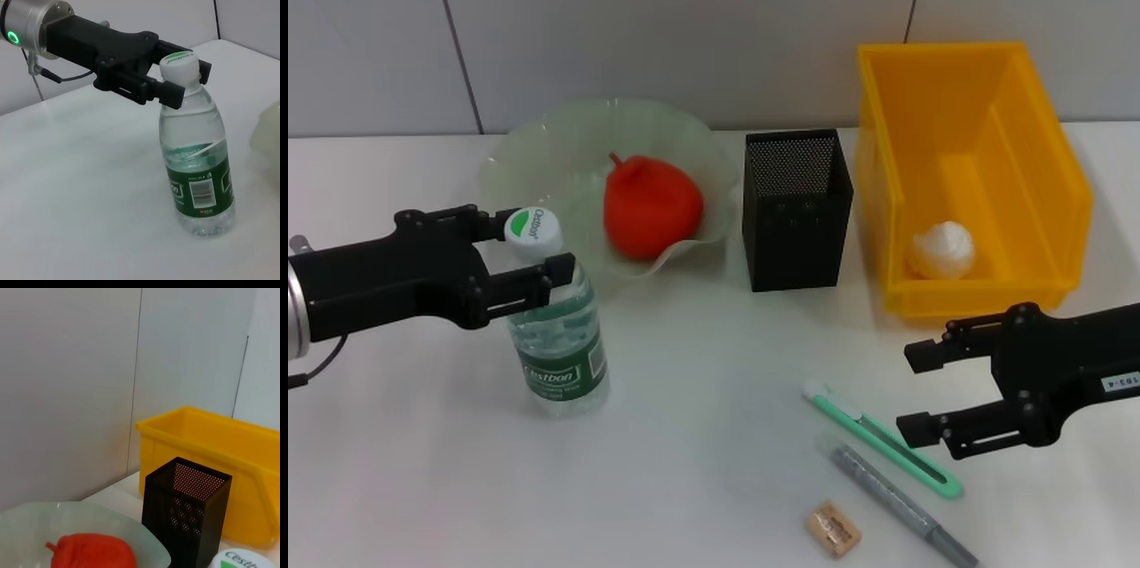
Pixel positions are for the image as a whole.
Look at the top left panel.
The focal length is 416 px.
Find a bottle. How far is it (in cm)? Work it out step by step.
Location: (198, 168)
Edges: (177, 52), (209, 234)
Apparent size = √((209 − 177)² + (234 − 52)²) = 185 px
True size ≈ 17.8 cm
Distance = focal length × true size ÷ apparent size = 416 × 17.8 ÷ 185 = 40.0 cm
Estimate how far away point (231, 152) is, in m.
0.534
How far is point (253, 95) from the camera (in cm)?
65.0
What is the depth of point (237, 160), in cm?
51.6
